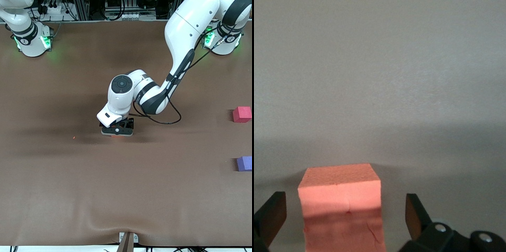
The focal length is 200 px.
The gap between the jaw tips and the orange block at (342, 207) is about 2.4 centimetres.
